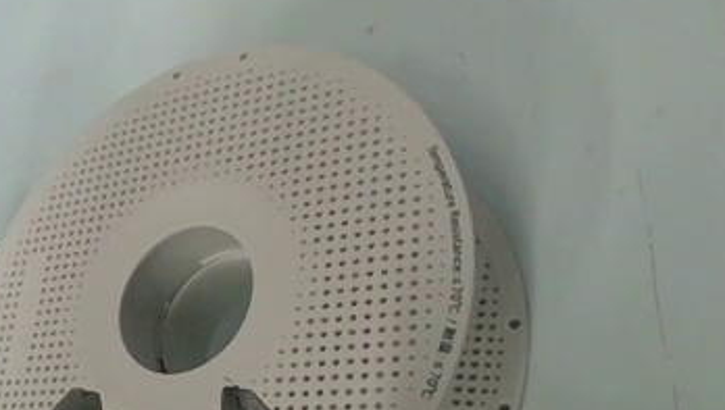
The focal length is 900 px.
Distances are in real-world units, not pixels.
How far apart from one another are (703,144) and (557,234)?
0.051m

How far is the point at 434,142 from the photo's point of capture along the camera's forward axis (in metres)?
0.289

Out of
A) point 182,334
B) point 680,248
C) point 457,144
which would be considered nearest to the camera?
point 680,248

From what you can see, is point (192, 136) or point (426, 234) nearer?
point (426, 234)

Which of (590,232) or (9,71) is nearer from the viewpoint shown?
(590,232)

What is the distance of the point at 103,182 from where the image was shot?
1.150ft

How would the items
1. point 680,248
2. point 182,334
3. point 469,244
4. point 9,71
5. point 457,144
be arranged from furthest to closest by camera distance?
point 9,71 > point 457,144 > point 182,334 > point 680,248 > point 469,244

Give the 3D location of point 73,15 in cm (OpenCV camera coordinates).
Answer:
(-22.1, -14.6, 67.5)

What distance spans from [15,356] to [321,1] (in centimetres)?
24.1

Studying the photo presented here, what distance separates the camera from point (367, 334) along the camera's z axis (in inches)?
10.60

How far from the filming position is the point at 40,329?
0.330 m

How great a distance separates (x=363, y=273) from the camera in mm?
278

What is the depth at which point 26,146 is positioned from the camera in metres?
0.647

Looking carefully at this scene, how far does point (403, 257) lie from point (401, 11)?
0.183 metres

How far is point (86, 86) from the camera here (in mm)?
620

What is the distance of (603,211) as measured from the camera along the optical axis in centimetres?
32.1

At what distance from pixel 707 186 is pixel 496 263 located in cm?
6.6

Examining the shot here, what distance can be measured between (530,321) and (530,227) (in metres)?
0.035

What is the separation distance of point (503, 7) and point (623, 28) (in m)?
0.057

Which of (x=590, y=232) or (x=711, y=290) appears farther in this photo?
(x=590, y=232)

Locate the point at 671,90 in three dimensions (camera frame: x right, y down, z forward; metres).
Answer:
(0.097, -0.036, 0.324)

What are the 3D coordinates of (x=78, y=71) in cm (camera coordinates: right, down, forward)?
(-20.6, -9.8, 63.6)

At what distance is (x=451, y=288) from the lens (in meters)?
0.263
